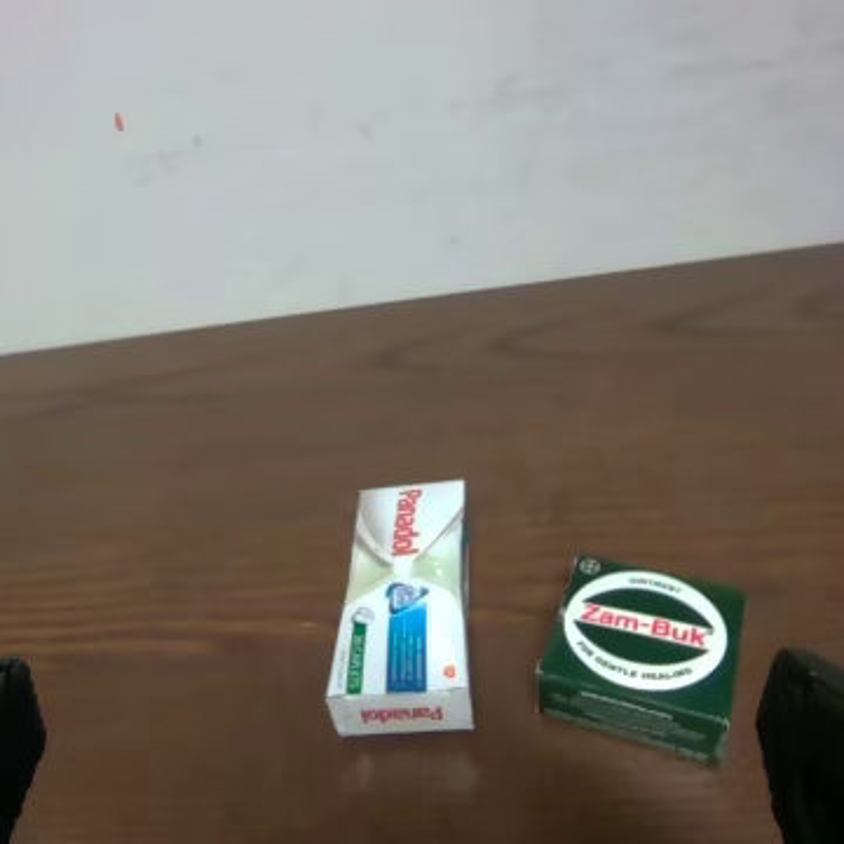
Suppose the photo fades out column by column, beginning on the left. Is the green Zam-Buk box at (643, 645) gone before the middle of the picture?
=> No
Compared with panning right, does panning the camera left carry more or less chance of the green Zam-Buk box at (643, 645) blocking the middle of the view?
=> Less
